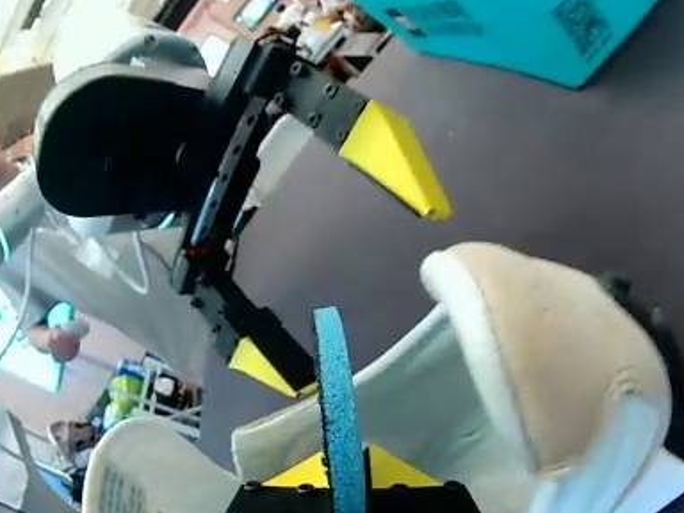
- the point at (521, 392) z distance from camera (metres): 0.06
- the point at (136, 510) z distance from camera (metres): 0.09
- the point at (134, 84) z distance from camera (metres): 0.12
- the point at (105, 373) z distance from camera (metres): 2.32
- the point at (109, 57) z distance from camera (metres): 0.17
- the point at (269, 65) z distance from camera (metres): 0.13
